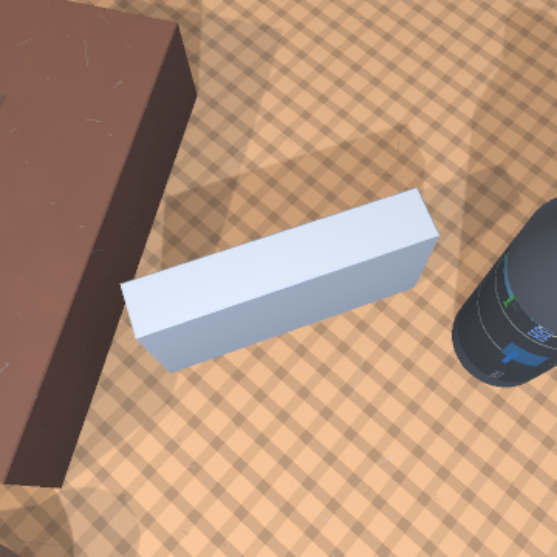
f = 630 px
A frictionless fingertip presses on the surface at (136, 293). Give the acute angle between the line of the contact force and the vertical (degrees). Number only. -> 0
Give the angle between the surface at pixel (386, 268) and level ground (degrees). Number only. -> 90
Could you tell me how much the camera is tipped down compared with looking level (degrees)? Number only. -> 70
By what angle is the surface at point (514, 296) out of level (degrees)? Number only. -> 90
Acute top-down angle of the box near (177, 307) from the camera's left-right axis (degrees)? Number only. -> 19
